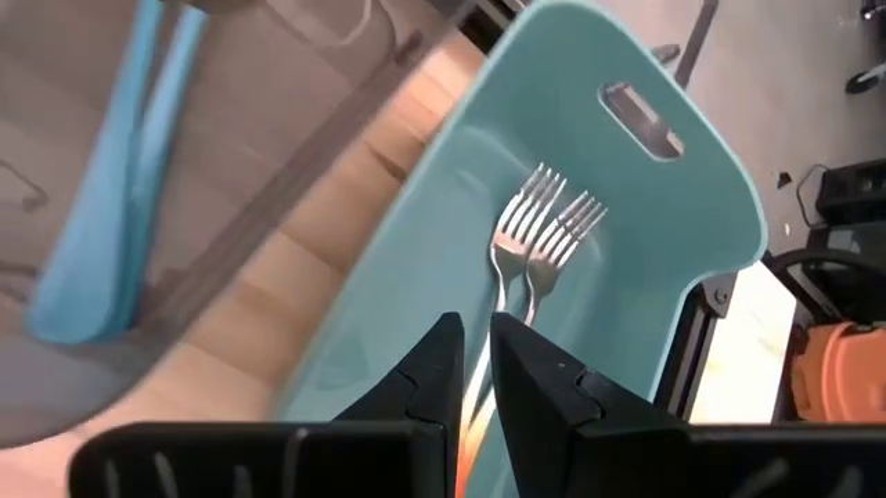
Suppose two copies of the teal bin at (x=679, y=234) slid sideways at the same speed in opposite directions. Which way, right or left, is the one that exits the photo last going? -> left
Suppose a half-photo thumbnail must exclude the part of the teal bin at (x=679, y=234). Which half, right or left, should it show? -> left
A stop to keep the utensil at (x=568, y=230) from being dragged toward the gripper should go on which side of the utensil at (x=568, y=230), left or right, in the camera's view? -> left
